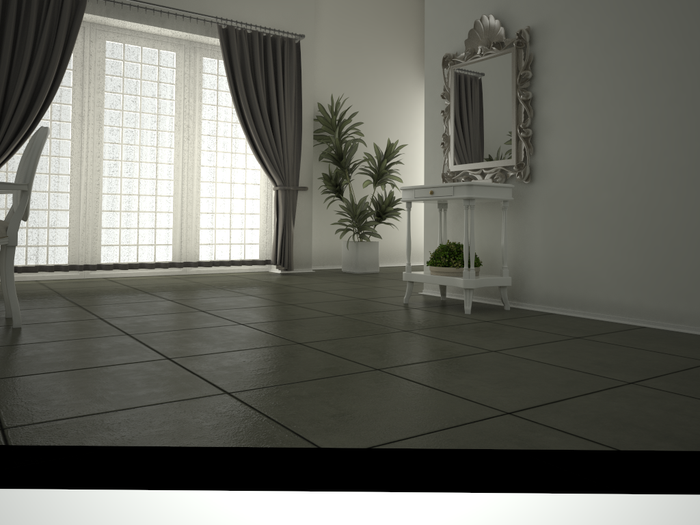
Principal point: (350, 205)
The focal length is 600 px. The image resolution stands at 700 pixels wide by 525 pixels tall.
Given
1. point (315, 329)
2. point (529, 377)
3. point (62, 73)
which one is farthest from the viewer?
point (62, 73)

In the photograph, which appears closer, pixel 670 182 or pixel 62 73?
pixel 670 182

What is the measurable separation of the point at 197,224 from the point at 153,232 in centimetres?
45

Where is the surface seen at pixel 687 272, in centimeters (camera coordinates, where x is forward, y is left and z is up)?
(309, -173, -34)

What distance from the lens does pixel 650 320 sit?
325 centimetres

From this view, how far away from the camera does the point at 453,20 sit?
4.57m

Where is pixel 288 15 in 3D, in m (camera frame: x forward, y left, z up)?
(6.87, 0.70, 2.17)

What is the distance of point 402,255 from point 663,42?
5222mm

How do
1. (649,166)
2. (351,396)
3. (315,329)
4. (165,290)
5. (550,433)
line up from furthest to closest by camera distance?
1. (165,290)
2. (649,166)
3. (315,329)
4. (351,396)
5. (550,433)

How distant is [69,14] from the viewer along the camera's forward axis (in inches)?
211

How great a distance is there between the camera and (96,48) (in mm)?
5661

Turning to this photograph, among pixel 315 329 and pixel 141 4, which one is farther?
pixel 141 4

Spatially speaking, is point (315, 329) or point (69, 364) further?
point (315, 329)

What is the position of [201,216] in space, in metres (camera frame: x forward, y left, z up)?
(6.23, 1.53, -0.11)

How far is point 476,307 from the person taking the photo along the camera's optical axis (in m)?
3.98

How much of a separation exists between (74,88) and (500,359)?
4.70 metres

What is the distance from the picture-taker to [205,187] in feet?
20.4

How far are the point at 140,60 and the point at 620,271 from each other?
4712 mm

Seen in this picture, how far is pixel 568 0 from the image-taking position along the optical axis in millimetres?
3726

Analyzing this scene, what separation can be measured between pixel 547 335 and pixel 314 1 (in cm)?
530

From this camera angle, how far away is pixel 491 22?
13.8ft

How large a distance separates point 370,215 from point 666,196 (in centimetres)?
376

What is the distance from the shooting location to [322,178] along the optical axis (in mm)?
7107
